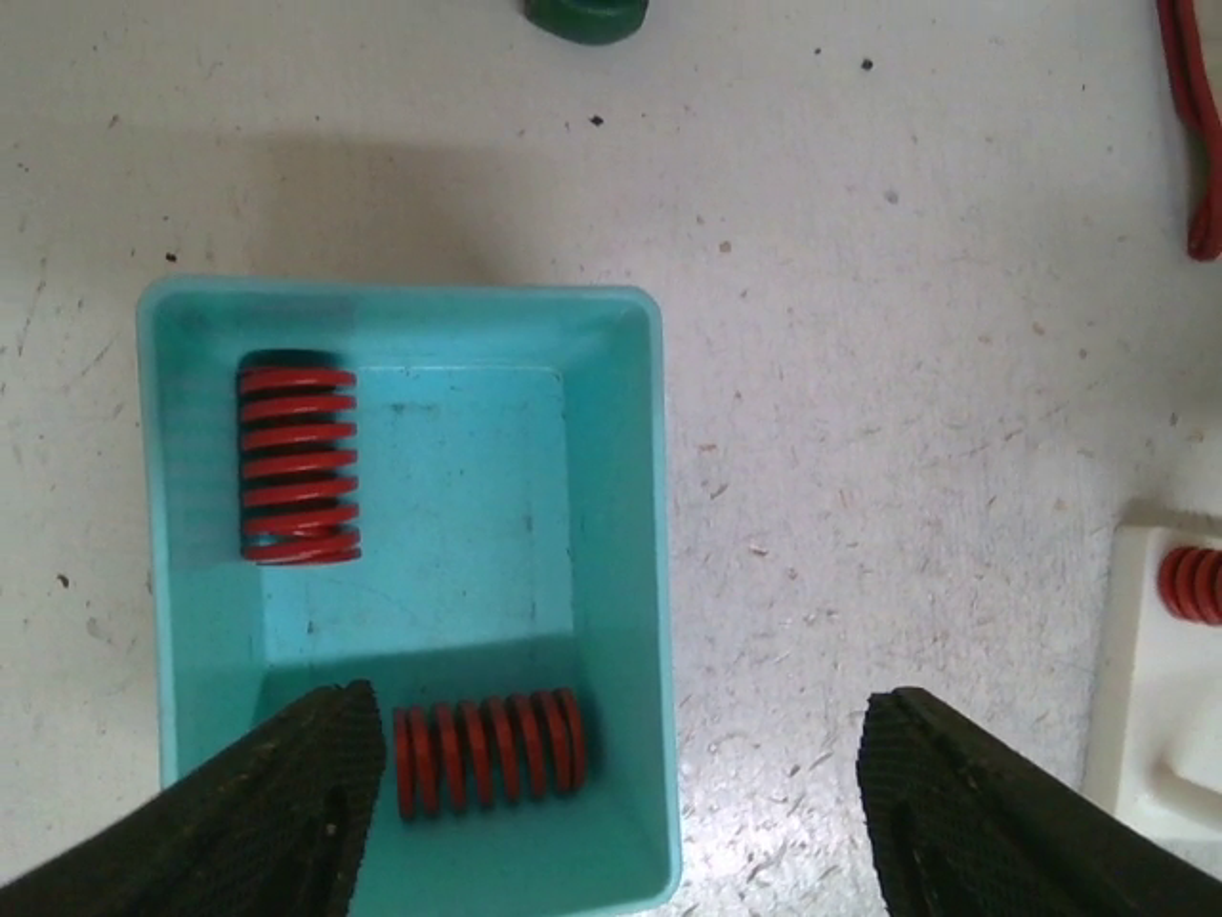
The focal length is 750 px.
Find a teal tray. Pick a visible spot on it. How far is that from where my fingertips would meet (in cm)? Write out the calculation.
Where the fingertips would meet: at (628, 729), depth ~ 9.5 cm
Teal tray: at (659, 574), depth ~ 17.4 cm
Ahead = object depth - fingertip depth = 17.4 - 9.5 = 7.9 cm
Right of the fingertips ~ 0.8 cm
Down from the fingertips ~ -0.9 cm
Straight-line distance = sqrt(ahead**2 + right**2 + down**2) = sqrt(7.9**2 + 0.8**2 + (-0.9)**2) = 8.0 cm
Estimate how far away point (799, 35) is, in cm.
26.1
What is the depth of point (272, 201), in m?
0.214
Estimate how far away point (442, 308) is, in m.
0.169
